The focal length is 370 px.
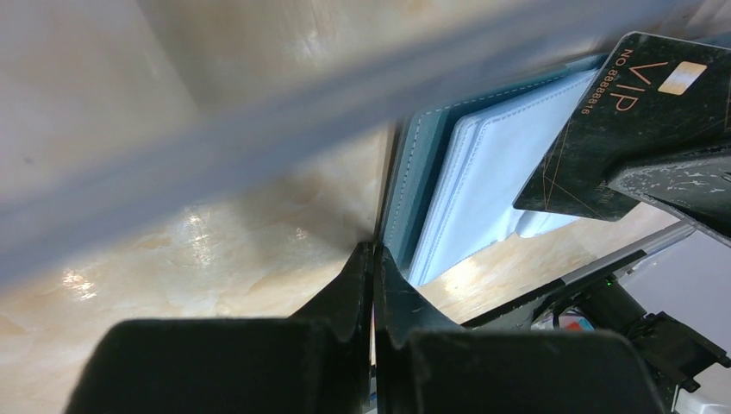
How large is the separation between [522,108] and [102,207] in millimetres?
114

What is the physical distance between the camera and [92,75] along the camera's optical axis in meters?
0.063

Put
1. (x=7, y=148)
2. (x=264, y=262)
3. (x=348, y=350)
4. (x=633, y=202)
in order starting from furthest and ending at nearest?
(x=633, y=202) > (x=264, y=262) > (x=7, y=148) > (x=348, y=350)

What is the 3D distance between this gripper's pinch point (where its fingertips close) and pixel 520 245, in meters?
0.138

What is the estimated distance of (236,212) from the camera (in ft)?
0.338

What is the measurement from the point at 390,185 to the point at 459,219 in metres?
0.036

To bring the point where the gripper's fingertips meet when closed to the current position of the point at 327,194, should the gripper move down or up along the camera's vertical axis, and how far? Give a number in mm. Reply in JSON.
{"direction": "up", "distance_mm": 23}

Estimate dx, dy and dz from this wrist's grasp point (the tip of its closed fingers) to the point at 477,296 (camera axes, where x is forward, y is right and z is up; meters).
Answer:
(0.142, 0.082, -0.050)

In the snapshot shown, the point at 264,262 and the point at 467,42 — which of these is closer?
the point at 467,42

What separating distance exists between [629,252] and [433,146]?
0.488 m

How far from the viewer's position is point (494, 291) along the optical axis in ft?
1.008

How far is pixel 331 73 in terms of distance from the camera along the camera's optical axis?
0.276 feet

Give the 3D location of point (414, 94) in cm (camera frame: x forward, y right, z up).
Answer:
(10.0, 1.1, 3.0)

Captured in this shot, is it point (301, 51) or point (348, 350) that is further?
point (301, 51)

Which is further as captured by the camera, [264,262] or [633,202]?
[633,202]

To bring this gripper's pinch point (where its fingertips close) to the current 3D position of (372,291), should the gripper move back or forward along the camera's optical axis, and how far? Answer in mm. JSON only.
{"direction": "back", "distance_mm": 50}

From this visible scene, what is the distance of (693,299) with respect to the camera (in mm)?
666

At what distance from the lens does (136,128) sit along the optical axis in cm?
7.3

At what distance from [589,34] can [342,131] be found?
8.4cm

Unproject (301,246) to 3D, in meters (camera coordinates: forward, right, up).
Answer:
(0.129, -0.024, -0.014)

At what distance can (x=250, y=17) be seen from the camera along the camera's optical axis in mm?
67

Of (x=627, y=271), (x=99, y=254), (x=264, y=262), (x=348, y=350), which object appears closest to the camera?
(x=348, y=350)

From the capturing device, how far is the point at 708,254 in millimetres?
634

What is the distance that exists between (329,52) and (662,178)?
14.2cm

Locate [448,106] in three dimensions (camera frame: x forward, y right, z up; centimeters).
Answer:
(10.6, 2.2, 2.9)

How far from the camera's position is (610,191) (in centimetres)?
16.3

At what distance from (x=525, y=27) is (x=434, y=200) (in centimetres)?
5.7
